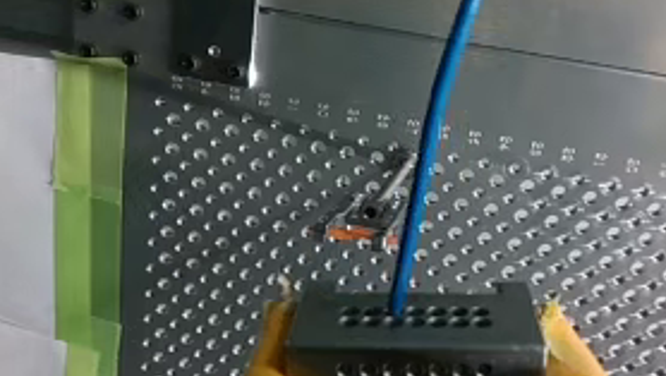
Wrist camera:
Operator: 300mm: is the spot at (197, 300) farther than that from the camera? True or false?
Robot: True
Operator: At what distance from the camera does the spot at (41, 243) appear?
Robot: 551mm
Operator: How far apart are the spot at (63, 44) and the spot at (197, 300) in real space, point to point?
Robot: 196mm
Operator: Depth of the spot at (439, 199) from the viewer?
Robot: 471mm
Operator: Give me the range from the camera to the spot at (63, 44).
Robot: 514mm
